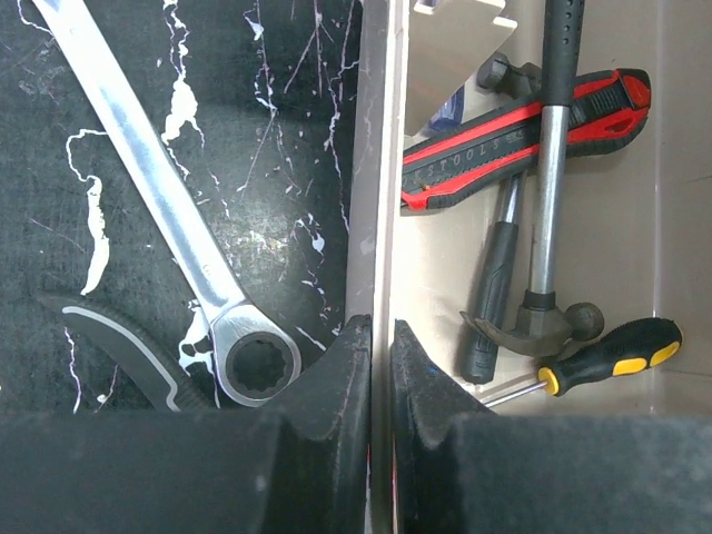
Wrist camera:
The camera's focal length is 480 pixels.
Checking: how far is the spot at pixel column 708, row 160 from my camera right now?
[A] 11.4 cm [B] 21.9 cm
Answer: B
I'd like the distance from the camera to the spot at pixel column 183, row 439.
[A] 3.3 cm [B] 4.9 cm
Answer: A
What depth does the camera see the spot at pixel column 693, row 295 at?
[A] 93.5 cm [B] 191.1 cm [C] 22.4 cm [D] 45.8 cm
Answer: C
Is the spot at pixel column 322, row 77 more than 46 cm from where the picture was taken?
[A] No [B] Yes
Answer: A
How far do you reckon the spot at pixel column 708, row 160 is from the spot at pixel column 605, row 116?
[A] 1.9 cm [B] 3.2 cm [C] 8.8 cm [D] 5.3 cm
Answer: D
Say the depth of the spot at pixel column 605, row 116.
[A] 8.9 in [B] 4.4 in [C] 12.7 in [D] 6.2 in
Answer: A
